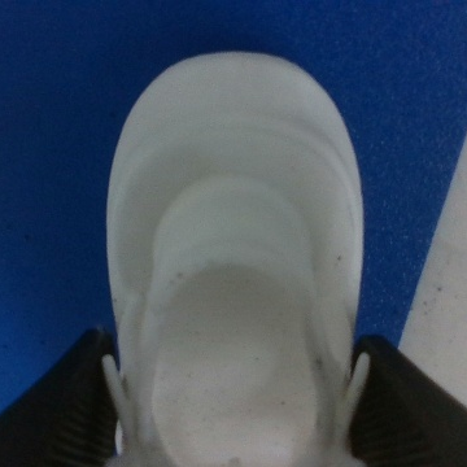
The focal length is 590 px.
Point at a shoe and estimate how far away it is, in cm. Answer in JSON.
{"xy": [235, 227], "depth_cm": 11.8}
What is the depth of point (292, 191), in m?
0.123
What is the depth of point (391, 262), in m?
0.141
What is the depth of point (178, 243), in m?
0.120
